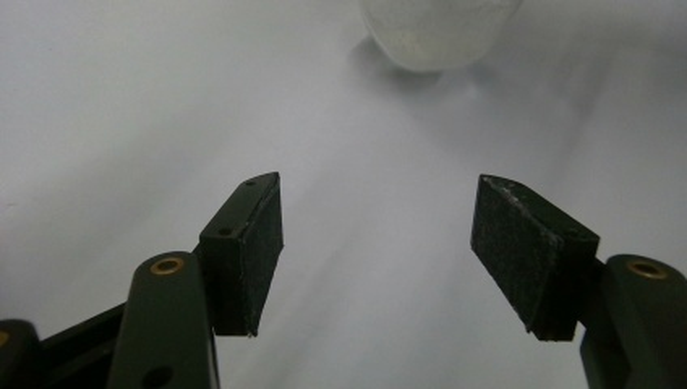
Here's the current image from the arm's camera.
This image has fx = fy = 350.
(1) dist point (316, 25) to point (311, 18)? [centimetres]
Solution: Around 0.7 cm
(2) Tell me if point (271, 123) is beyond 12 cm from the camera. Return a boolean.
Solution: True
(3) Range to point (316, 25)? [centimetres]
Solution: Around 24.1 cm
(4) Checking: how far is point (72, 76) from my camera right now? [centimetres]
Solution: Around 19.6 cm
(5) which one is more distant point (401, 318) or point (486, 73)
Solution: Point (486, 73)
